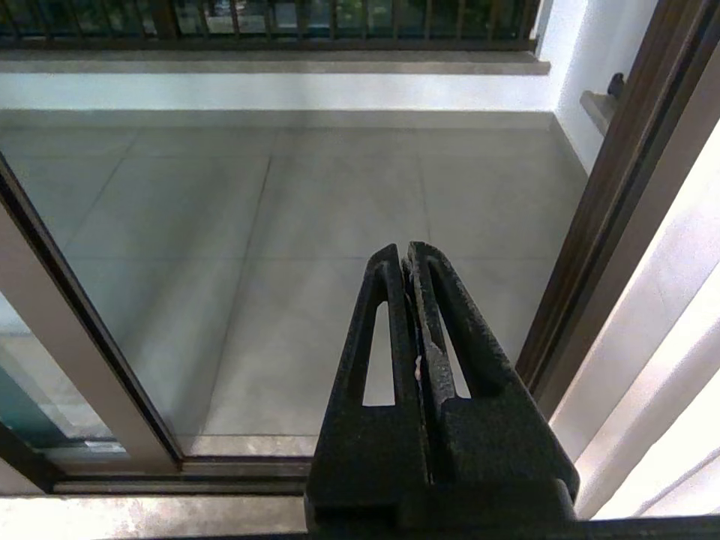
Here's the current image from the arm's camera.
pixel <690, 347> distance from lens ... 0.44 meters
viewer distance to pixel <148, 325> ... 1.32 meters
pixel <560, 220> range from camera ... 1.58 meters
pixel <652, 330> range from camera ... 0.49 meters
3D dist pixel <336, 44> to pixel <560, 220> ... 1.12 meters
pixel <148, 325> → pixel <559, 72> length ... 1.77 meters
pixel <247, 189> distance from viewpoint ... 1.72 meters
